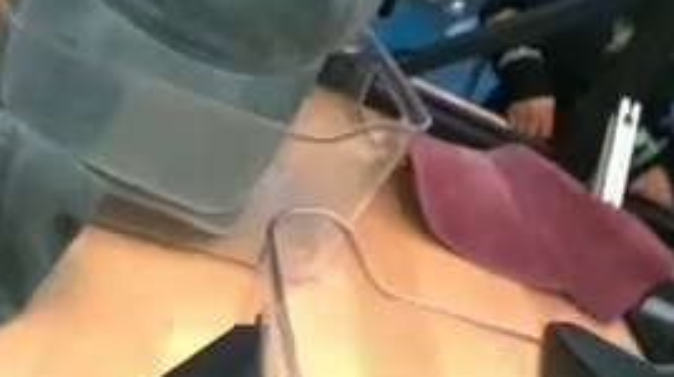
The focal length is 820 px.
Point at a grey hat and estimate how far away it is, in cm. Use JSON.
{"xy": [182, 23], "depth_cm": 39.9}
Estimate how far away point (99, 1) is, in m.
0.395
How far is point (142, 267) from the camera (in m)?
0.388
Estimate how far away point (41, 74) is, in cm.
37.8
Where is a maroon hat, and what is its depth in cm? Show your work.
Position in the image: (511, 214)
Opposite edges: (509, 277), (562, 171)
Apparent span = √((562 − 509)² + (277 − 171)²) = 119 px
Actual span ≈ 8.5 cm
Distance from the camera = focal length × actual span ÷ apparent span = 820 × 8.5 ÷ 119 = 58.6 cm
